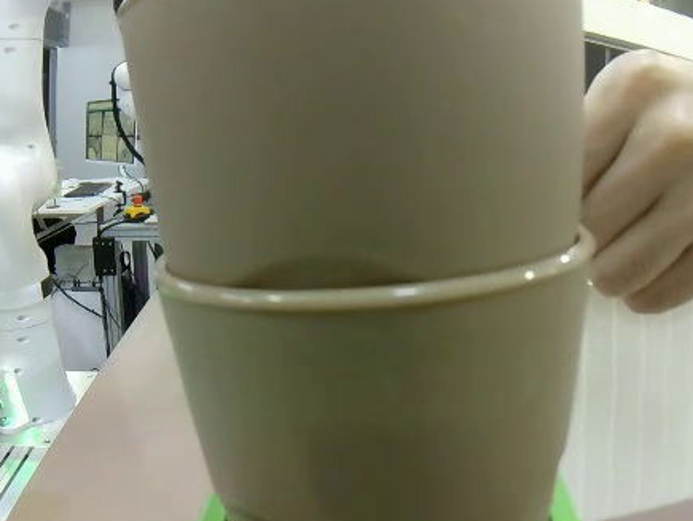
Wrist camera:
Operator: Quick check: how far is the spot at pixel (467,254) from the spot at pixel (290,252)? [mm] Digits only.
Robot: 21
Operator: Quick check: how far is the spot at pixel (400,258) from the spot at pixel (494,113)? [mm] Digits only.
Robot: 21
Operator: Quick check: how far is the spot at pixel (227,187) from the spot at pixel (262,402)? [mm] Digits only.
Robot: 29
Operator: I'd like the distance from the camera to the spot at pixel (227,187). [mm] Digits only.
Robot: 68
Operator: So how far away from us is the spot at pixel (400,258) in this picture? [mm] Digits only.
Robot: 67
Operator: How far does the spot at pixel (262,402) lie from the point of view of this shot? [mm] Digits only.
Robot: 74
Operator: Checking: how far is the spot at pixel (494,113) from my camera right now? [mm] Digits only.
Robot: 64
